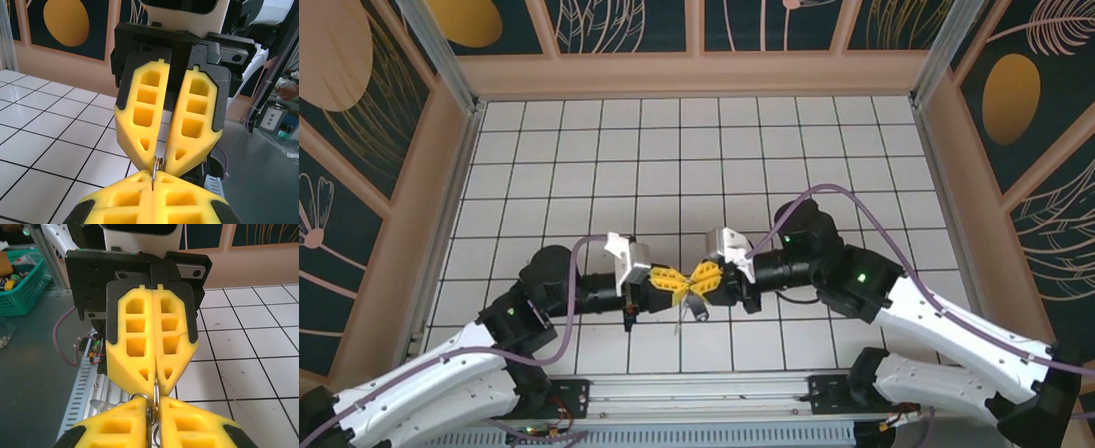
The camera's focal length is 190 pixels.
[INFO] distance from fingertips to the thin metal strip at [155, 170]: 1.0 cm
